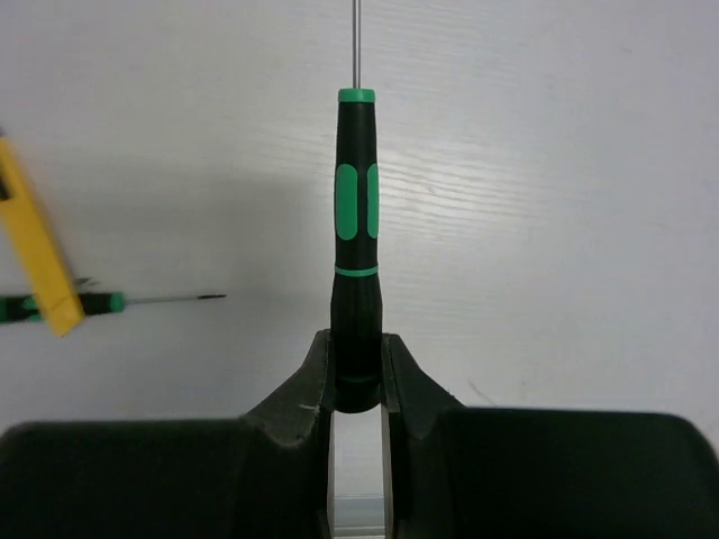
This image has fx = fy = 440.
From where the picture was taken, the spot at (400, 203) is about 232 mm away.
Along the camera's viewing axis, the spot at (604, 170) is 248 mm out.
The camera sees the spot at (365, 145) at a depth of 115 mm.
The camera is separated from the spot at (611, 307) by 263 mm.
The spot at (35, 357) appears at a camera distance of 215 mm.
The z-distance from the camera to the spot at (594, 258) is 256 mm.
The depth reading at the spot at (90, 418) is 224 mm.
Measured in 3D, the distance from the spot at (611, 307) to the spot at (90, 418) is 296 mm.
